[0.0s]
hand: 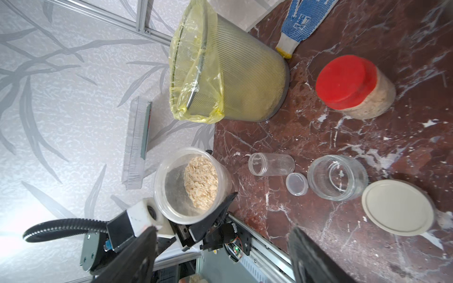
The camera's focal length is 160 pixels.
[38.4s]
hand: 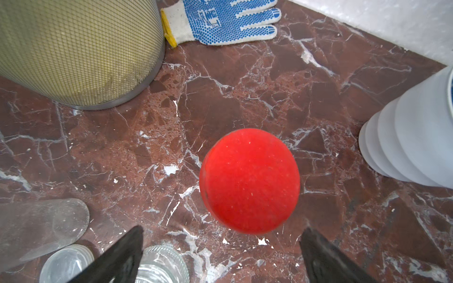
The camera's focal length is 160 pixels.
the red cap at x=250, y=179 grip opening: 0.06 metres
